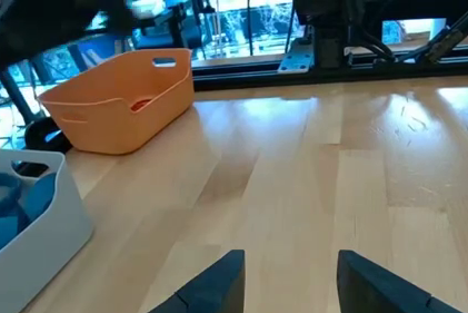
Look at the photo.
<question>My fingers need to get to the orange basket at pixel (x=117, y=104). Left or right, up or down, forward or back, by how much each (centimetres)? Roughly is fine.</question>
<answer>18 cm to the left, then 2 cm up, then 34 cm forward.</answer>
